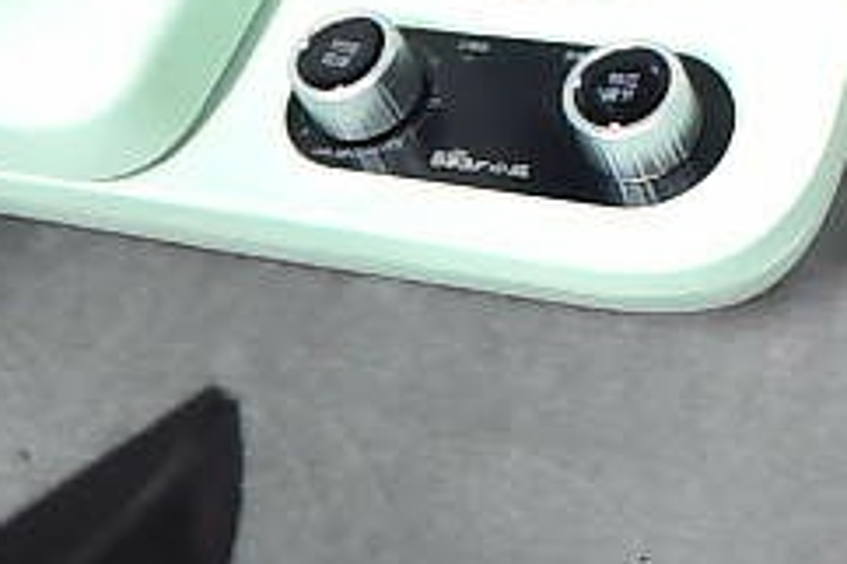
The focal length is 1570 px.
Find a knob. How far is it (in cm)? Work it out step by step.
Pixel: (631, 99)
Endpoints: (565, 113), (698, 113)
Size in the image = 698 − 565 = 133 px
True size ≈ 3.4 cm
Depth = focal length × true size ÷ size in the image = 1570 × 3.4 ÷ 133 = 40.1 cm
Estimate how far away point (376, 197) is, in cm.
43.0
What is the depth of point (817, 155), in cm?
40.2
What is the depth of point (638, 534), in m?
0.409
